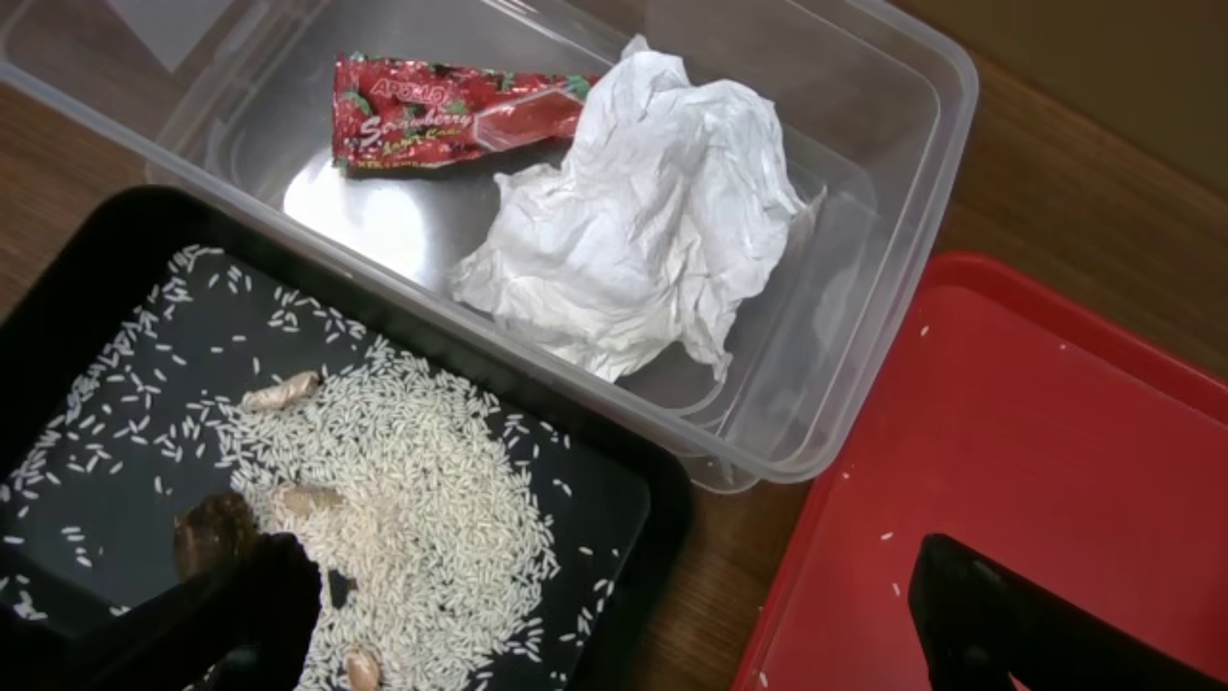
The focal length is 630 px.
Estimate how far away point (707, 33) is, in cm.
29.2
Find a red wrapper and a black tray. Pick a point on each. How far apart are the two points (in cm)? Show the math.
Red wrapper: pixel (442, 110), depth ≈ 30.3 cm
Black tray: pixel (634, 488), depth ≈ 28.9 cm
Gap in the image plane ≈ 20.4 cm
Depth gap = 30.3 - 28.9 = 1.4 cm
Straight-line distance = √(gap in the image plane² + depth gap²) = √(20.4² + 1.4²) = 20.4 cm
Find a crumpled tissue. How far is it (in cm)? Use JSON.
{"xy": [643, 202], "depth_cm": 26.8}
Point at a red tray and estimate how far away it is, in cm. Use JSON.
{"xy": [998, 461], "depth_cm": 31.5}
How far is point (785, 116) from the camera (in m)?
0.318
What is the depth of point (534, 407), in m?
0.289
